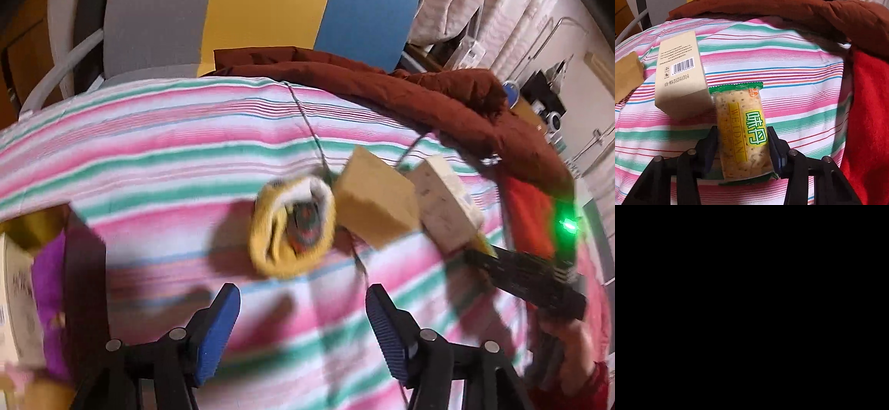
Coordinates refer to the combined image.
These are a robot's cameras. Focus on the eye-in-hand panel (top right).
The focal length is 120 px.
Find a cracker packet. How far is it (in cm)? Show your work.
Pixel: (742, 133)
Endpoints: (719, 134), (766, 128)
Size in the image = sqrt((766 - 719)^2 + (134 - 128)^2) = 47 px
Actual size: about 4.3 cm
Depth = focal length * actual size / size in the image = 120 * 4.3 / 47 = 11.0 cm
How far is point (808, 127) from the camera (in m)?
0.123
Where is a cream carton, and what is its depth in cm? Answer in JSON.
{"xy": [680, 76], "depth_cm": 9.6}
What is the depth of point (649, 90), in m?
0.144
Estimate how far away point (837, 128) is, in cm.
11.9
